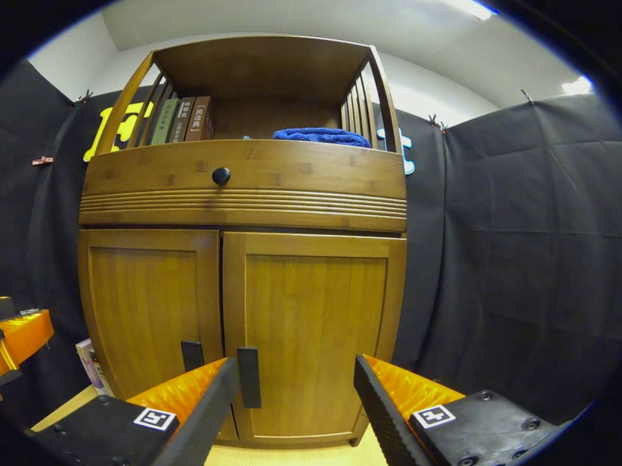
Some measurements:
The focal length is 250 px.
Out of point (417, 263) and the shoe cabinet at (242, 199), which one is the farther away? Point (417, 263)
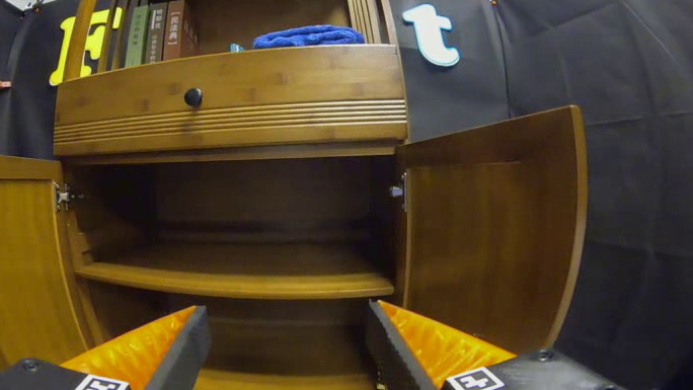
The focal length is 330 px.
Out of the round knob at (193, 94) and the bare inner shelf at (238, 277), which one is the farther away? The bare inner shelf
